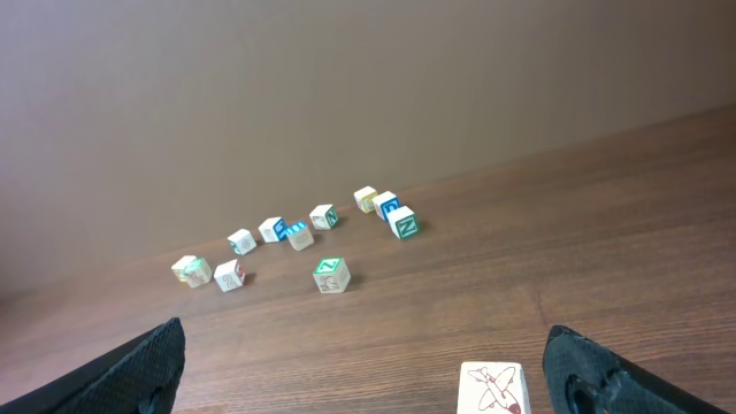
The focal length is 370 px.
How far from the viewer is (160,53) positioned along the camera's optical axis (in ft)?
1.87

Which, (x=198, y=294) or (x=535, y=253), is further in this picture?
(x=198, y=294)

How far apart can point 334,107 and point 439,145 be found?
18.0 centimetres

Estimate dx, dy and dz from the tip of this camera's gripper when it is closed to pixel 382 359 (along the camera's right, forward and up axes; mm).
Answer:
(16, 239, -102)

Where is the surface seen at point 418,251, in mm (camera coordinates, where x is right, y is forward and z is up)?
(67, 463, -56)

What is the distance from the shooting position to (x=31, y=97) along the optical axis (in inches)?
24.34

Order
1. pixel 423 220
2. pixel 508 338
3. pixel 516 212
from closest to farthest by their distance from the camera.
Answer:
pixel 508 338 < pixel 516 212 < pixel 423 220

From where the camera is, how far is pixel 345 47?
54.6 centimetres

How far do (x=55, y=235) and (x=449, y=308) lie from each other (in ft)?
2.68

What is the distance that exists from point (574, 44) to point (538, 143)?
0.482 feet

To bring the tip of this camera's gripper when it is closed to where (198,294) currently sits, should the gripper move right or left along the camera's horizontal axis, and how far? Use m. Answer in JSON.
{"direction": "left", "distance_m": 0.245}

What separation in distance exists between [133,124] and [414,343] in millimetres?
586

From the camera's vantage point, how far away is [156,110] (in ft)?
2.01

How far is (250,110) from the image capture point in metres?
0.60

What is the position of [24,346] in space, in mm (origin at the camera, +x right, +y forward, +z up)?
(-536, 583, -221)

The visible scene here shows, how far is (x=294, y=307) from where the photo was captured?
17.49 inches

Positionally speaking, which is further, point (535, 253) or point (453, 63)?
point (453, 63)

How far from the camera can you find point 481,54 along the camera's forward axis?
53.6 centimetres

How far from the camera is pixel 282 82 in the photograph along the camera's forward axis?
57.6cm

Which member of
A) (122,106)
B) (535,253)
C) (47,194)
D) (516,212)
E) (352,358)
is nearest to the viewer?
(352,358)

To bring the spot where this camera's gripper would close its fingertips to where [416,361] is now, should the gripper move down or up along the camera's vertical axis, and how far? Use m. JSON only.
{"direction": "down", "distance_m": 0.098}

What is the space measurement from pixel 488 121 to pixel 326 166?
0.27 metres

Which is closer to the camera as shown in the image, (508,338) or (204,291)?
(508,338)

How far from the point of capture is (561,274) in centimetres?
35.1

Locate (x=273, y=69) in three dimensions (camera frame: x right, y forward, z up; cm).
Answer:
(-13.9, 56.9, 20.9)

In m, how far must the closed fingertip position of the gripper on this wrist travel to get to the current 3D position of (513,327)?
0.27

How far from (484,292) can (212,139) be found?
0.50 meters
